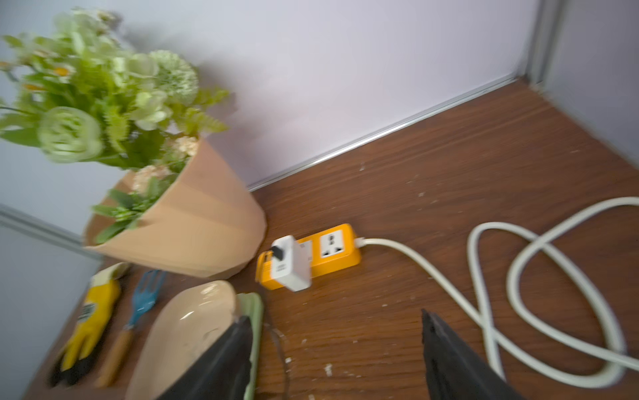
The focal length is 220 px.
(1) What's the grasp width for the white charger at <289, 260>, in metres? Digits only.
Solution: 0.054
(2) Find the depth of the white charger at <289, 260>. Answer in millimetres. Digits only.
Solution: 273
